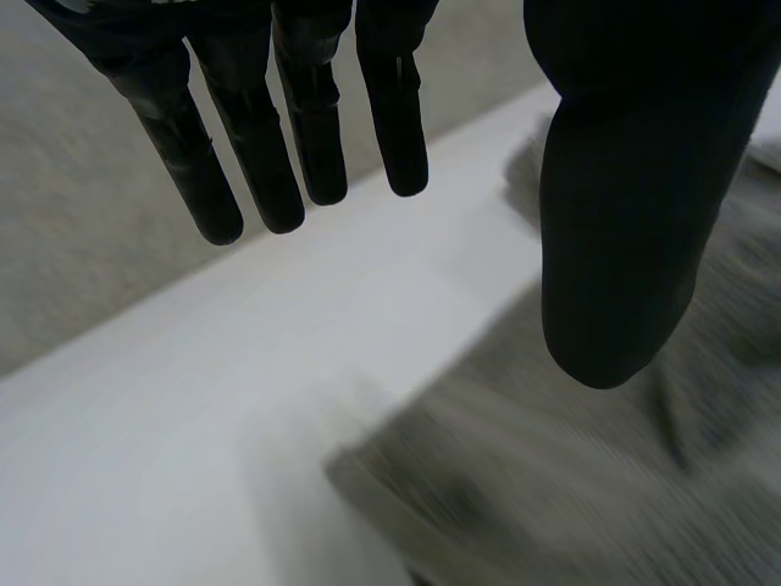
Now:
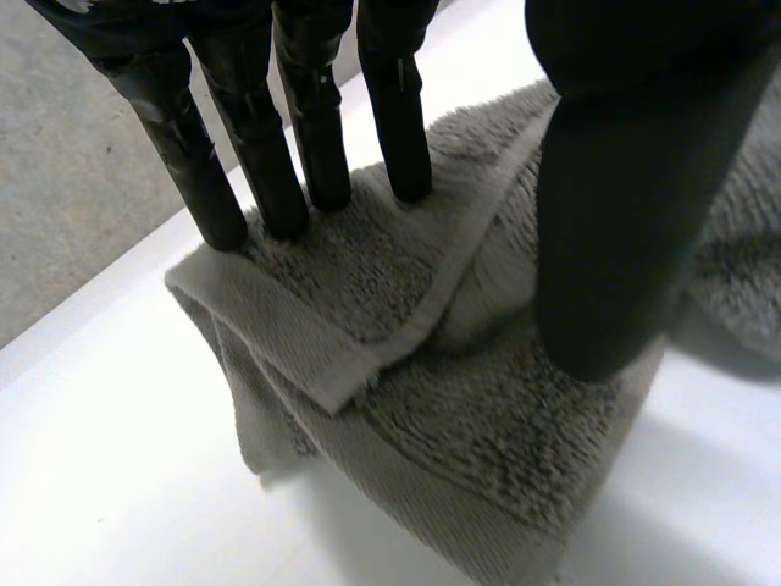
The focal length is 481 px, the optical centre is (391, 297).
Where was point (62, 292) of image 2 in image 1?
[81, 328]
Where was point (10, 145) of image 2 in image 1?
[66, 210]
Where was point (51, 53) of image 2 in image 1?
[114, 145]
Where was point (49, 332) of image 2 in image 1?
[63, 365]
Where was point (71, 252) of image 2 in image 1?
[95, 297]
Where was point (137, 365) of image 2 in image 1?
[127, 419]
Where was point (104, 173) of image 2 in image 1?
[135, 239]
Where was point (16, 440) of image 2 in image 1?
[24, 461]
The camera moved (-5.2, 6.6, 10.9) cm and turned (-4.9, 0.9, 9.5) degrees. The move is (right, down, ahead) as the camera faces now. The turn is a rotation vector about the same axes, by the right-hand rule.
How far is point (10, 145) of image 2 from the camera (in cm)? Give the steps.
In image 1: (66, 210)
Lens distortion: small
With the camera's turn undone = (66, 210) rotated by (4.9, -0.9, -9.5) degrees = (36, 223)
Disparity in y = 223 - 145 = 78 px
Pixels from centre = 223 - 297 = -74 px
Depth = (focal length * move down - pixels from centre * move ahead) / disparity = (481 * 6.6 - (-74) * 10.9) / 78 = (3174.6 - (-806.6)) / 78 = 3981.2 / 78 = 51.0 cm
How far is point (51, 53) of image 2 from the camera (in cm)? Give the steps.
In image 1: (114, 145)
Lens distortion: small
With the camera's turn undone = (114, 145) rotated by (4.9, -0.9, -9.5) degrees = (70, 148)
Disparity in y = 148 - 53 = 95 px
Pixels from centre = 148 - 297 = -149 px
Depth = (focal length * move down - pixels from centre * move ahead) / disparity = (481 * 6.6 - (-149) * 10.9) / 95 = (3174.6 - (-1624.1)) / 95 = 4798.7 / 95 = 50.5 cm
